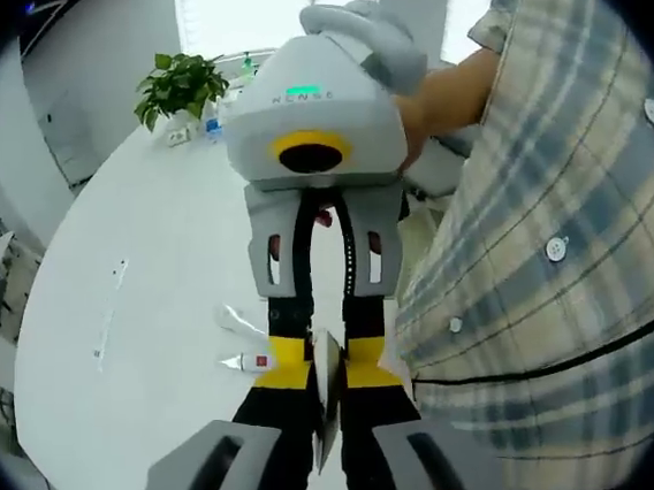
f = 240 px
Looking at this photo, what's the depth of the potted plant located at (x=179, y=84)?
[1] 860 millimetres
[2] 363 millimetres
[3] 559 millimetres
Answer:
[3]
Depth estimate for the white table located at (x=150, y=259), please.
[1] 429 millimetres
[2] 236 millimetres
Answer:
[1]
How far is the surface at (x=286, y=350) from me, looking through this camera?
[1] 121 millimetres
[2] 86 millimetres
Answer:
[1]
